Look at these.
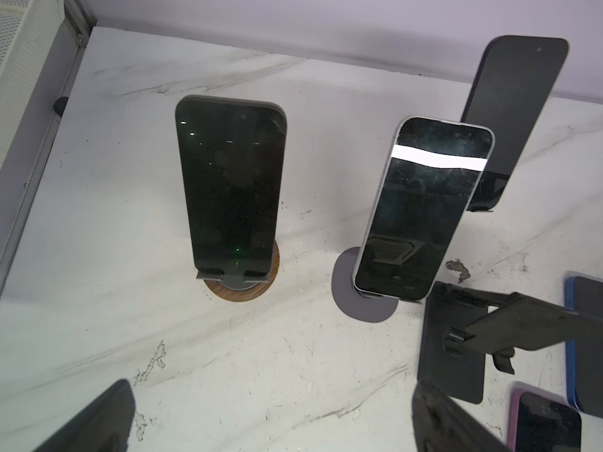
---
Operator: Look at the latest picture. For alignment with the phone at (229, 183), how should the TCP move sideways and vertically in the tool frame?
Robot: 1.2 inches to the left and 1.2 inches up.
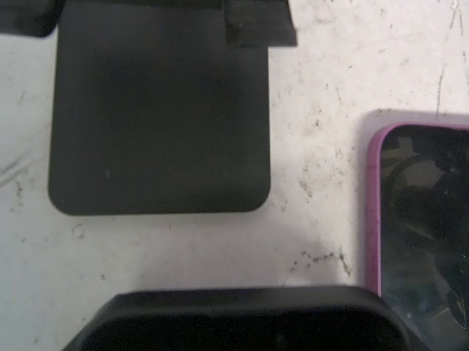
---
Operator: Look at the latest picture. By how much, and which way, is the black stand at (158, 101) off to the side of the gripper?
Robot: About 1.1 inches to the left.
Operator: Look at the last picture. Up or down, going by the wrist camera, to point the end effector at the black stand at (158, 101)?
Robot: Up in the wrist-cam view.
